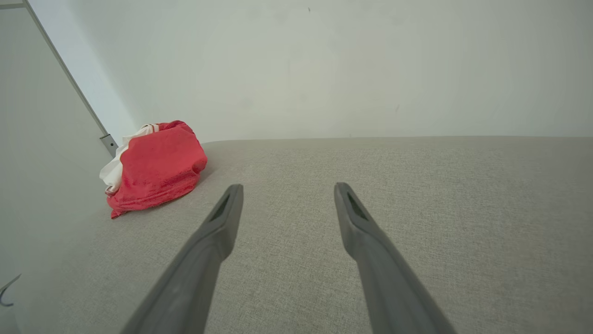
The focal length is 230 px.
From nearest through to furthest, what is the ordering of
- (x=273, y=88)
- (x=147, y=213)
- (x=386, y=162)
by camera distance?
(x=386, y=162), (x=147, y=213), (x=273, y=88)

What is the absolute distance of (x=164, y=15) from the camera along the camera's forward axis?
2.271 feet

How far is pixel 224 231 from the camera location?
0.281 feet

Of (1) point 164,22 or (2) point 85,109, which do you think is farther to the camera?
(2) point 85,109

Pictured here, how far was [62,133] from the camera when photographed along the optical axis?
895mm

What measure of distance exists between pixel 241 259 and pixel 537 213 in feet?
0.954

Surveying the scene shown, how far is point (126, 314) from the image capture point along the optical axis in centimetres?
23.0

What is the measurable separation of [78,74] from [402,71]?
128.6cm

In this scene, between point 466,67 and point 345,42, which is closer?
point 466,67

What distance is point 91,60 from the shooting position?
975mm

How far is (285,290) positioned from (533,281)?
0.192m

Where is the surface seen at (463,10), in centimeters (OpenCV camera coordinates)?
(31.5, -33.0, 41.1)

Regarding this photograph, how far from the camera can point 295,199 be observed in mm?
300

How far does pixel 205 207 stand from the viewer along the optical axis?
33.4 centimetres

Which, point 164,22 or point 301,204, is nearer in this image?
point 301,204

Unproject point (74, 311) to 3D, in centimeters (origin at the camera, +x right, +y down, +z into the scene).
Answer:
(-26.9, 15.2, 25.6)

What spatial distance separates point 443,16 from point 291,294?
0.566 m

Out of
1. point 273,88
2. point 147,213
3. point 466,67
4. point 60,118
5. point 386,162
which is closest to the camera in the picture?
point 386,162

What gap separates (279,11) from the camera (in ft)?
1.809

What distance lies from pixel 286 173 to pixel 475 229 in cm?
24.9

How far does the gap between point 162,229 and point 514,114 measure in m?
0.700

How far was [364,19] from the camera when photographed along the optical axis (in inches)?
19.16

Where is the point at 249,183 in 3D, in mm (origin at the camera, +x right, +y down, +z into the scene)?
(-76, -2, 360)
